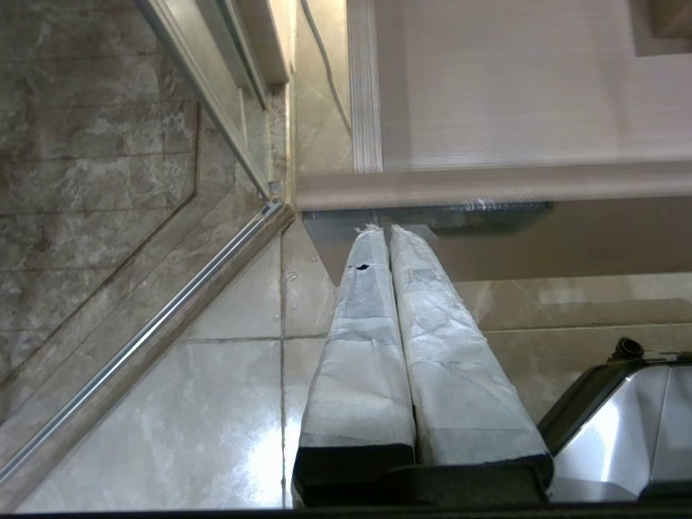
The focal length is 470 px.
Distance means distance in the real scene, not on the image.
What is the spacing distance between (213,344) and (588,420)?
0.425 metres

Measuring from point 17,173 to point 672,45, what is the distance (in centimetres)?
75.6

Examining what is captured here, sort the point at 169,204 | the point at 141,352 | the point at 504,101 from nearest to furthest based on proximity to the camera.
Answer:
the point at 504,101
the point at 141,352
the point at 169,204

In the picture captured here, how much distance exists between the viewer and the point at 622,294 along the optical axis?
59.6 centimetres

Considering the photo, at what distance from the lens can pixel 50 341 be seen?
0.566 meters

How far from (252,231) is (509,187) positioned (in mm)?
431

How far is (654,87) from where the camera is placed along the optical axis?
0.386 meters

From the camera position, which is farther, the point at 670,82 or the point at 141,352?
the point at 141,352

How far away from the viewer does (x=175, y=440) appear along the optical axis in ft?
1.827

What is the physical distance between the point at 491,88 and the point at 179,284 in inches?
16.14

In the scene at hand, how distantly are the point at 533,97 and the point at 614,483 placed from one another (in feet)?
0.999

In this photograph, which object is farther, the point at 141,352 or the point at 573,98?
the point at 141,352

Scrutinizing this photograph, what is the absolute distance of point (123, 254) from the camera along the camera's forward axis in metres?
0.589

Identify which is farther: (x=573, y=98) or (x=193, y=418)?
(x=193, y=418)

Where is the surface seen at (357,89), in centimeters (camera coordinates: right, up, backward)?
(0.6, 9.2, -25.2)

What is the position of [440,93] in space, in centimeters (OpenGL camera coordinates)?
(7.8, 13.8, -38.7)

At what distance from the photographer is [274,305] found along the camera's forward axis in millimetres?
593

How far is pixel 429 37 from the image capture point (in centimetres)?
39.7

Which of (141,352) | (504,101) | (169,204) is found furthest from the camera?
(169,204)

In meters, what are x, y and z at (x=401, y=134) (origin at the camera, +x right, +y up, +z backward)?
(0.044, 0.102, -0.380)

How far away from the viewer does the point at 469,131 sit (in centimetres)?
38.0

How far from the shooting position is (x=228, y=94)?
44.3cm

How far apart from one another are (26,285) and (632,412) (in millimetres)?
671
